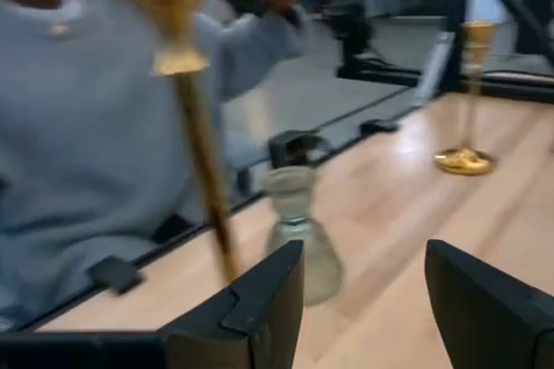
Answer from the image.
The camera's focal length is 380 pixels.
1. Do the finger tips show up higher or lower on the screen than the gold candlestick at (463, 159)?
The finger tips are lower in the shot.
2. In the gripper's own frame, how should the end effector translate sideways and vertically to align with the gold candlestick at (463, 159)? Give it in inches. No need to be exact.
Shift 6 inches to the right and 3 inches down.
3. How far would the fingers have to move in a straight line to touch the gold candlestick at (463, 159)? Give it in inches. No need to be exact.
15 inches from the fingertips.
